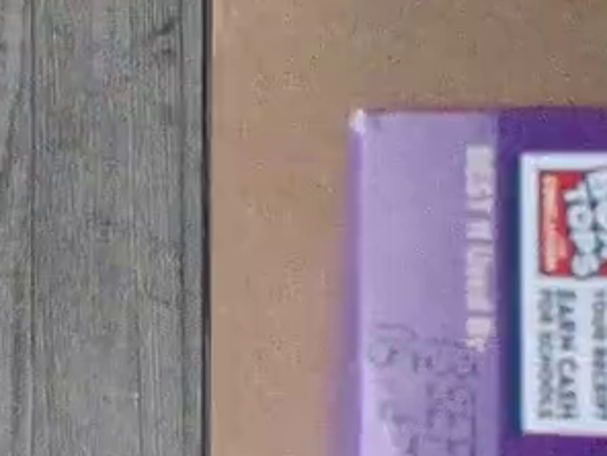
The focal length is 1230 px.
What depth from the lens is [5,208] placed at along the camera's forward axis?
38.5 cm

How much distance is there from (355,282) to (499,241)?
0.046 ft

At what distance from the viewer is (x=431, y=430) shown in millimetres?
109

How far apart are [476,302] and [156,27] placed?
0.964 feet

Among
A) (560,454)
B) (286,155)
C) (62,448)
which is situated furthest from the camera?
(62,448)

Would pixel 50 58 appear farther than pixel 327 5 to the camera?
Yes

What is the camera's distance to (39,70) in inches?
15.27

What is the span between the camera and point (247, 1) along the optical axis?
1.043 ft

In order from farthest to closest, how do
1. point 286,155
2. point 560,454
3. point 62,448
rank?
point 62,448 → point 286,155 → point 560,454

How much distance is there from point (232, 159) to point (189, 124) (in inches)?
2.95

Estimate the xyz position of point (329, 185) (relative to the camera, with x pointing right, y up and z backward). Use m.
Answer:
(0.007, 0.011, -0.314)

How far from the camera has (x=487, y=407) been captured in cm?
10.9

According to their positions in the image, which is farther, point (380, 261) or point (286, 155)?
point (286, 155)

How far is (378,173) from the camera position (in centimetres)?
11.2

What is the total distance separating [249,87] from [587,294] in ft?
0.705

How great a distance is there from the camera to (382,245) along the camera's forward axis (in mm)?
112

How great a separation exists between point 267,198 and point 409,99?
1.72 inches

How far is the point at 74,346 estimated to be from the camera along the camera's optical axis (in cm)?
38.2

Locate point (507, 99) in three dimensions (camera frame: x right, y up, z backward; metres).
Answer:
(0.051, 0.032, -0.315)

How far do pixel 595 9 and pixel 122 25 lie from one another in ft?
0.490

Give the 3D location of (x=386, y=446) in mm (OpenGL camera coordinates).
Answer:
(7, -19, -110)

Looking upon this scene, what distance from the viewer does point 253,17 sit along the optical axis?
0.318 meters

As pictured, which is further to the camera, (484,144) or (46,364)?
(46,364)
